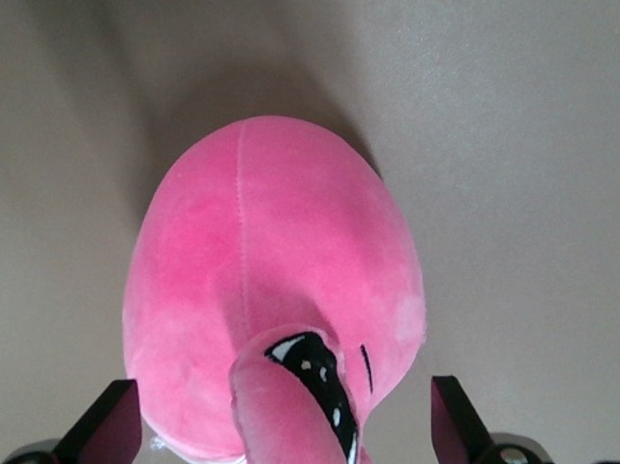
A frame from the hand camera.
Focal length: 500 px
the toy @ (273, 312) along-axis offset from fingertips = 18 mm
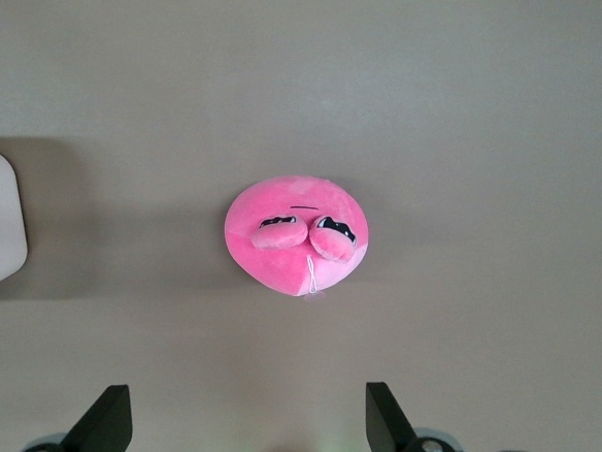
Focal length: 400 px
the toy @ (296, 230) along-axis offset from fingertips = 267 mm
